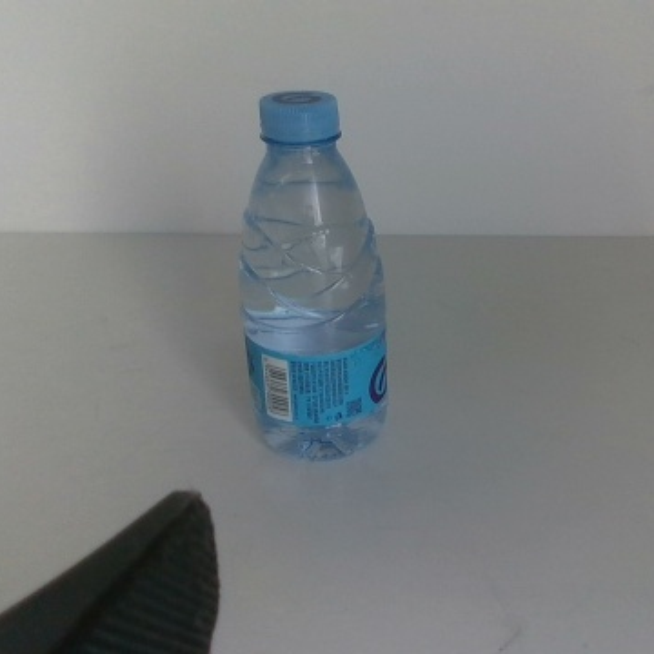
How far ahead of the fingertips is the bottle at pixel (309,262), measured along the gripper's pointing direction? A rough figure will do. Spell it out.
Nine inches.
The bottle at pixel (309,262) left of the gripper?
Yes.
